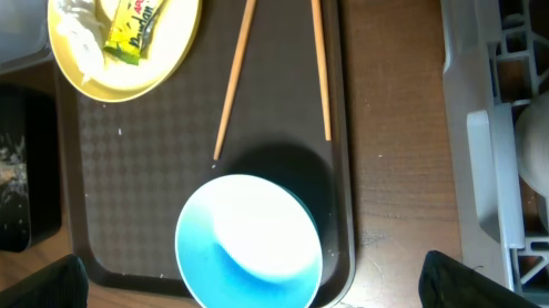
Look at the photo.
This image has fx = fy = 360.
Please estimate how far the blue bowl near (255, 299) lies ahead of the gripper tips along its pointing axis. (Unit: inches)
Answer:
5.8 in.
